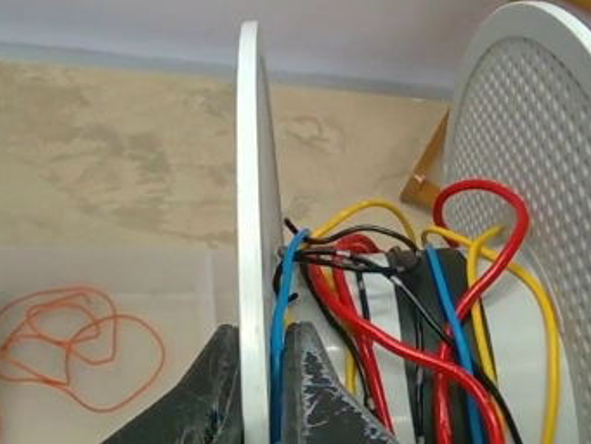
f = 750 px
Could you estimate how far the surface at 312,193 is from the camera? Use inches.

25.2 inches.

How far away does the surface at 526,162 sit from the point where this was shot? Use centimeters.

It's 17.2 centimeters away.

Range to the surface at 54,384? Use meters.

0.481 meters or so.

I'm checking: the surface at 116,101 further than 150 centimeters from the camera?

no

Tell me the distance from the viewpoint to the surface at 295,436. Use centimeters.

That's 8.8 centimeters.

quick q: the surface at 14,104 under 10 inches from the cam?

no

